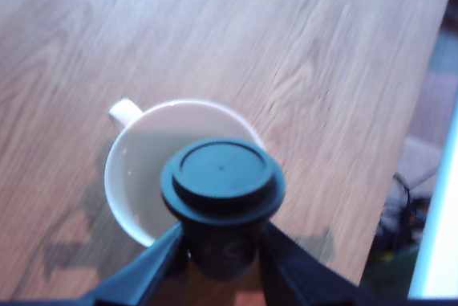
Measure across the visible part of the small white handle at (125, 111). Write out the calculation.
True span ≈ 1.4 cm
Edge pixels: (116, 120), (134, 103)
Span in pixels = √((134 - 116)² + (120 - 103)²) = 25 px
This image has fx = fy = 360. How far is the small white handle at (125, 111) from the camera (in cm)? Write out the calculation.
Distance = focal length × true span / span in pixels = 360 × 1.4 / 25 = 20.2 cm
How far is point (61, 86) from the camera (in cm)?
28.9
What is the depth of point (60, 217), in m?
0.250
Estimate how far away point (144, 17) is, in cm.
31.5
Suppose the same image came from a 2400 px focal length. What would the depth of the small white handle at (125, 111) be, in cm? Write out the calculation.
Distance = focal length × true span / span in pixels = 2400 × 1.4 / 25 = 134.4 cm
